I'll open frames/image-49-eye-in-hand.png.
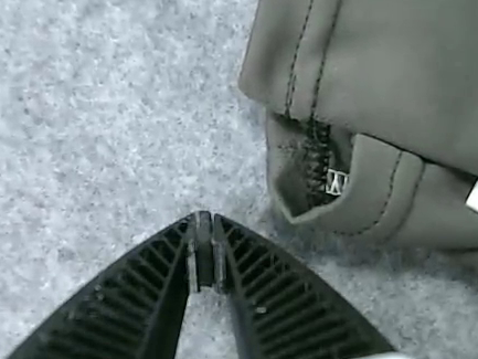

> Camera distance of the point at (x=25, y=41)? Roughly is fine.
around 0.13 m
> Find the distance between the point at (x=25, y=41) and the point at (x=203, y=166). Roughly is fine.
around 0.06 m
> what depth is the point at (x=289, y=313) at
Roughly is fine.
around 0.09 m
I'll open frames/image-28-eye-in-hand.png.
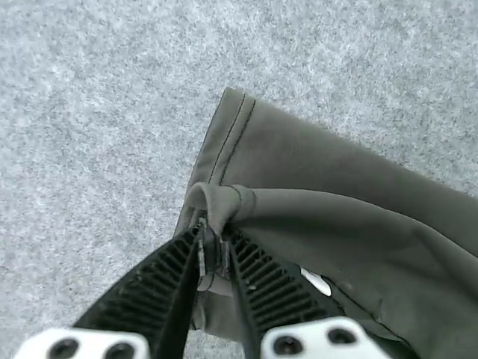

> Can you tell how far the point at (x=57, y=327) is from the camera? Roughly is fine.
around 0.20 m
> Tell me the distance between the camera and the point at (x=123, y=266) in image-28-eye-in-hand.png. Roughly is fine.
around 0.20 m
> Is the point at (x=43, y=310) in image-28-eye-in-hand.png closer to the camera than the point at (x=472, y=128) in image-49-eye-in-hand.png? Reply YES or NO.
NO
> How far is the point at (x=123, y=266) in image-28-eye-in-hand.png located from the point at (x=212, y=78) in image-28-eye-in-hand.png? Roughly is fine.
around 0.12 m
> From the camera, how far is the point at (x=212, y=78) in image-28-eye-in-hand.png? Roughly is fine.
around 0.20 m
